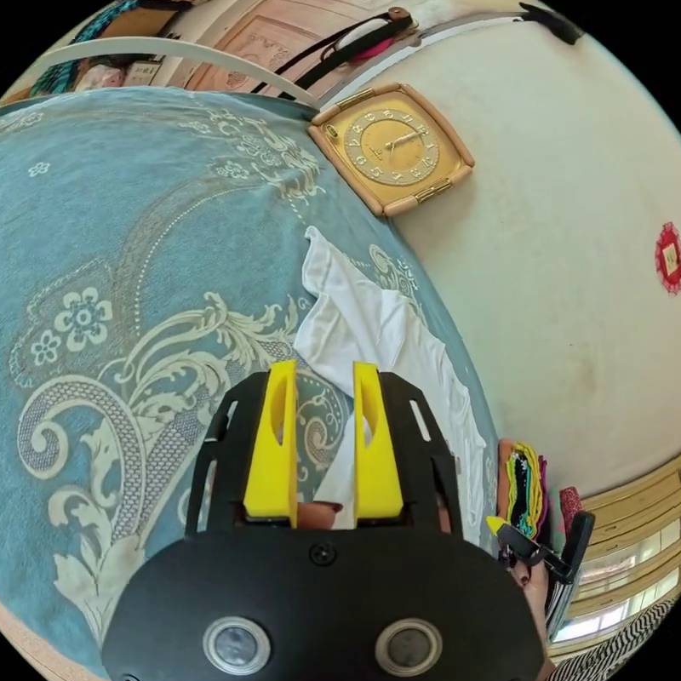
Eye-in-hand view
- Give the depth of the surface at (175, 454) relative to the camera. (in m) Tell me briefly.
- Along the camera's viewing axis, the surface at (175, 454) is 0.15 metres out.
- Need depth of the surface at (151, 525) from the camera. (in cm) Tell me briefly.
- From where the picture was taken, the surface at (151, 525) is about 10 centimetres away.
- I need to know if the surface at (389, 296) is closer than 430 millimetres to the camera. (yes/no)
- no
